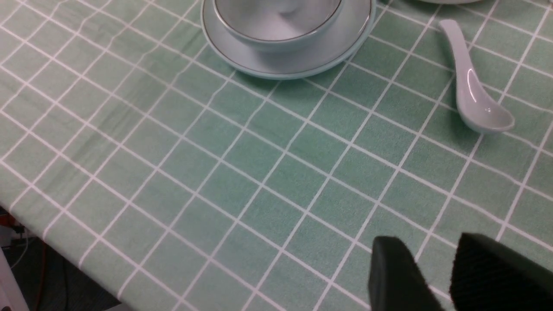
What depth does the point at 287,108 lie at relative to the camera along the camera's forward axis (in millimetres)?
391

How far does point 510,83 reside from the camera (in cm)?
38.0

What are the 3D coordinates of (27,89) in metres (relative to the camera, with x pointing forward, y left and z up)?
(0.428, 0.280, 0.080)

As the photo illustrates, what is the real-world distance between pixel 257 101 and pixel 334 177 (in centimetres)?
11.2

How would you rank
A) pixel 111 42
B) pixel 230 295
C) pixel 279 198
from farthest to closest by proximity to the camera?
pixel 111 42 → pixel 279 198 → pixel 230 295

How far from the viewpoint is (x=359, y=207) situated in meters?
0.346

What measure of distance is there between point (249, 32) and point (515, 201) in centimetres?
29.4

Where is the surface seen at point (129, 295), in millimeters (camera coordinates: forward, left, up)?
(334, 131, -113)

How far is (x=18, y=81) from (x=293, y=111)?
307 mm

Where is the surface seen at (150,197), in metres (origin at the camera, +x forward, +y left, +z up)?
(0.367, 0.125, -0.032)

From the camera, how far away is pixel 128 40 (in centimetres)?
44.2

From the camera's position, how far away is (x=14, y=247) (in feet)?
3.520

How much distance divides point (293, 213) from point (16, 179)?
0.906ft

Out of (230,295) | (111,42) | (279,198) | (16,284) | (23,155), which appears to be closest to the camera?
(230,295)

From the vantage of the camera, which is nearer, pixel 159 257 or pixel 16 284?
pixel 159 257

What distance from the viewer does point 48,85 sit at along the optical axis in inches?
16.83

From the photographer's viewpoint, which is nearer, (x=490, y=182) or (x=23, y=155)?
(x=490, y=182)

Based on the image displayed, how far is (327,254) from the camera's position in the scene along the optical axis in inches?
13.10

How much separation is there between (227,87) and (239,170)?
0.094 m

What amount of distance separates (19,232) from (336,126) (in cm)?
108.0

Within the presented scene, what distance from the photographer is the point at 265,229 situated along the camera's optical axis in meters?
0.346

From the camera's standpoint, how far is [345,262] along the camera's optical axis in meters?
0.329

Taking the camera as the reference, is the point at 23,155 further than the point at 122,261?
Yes
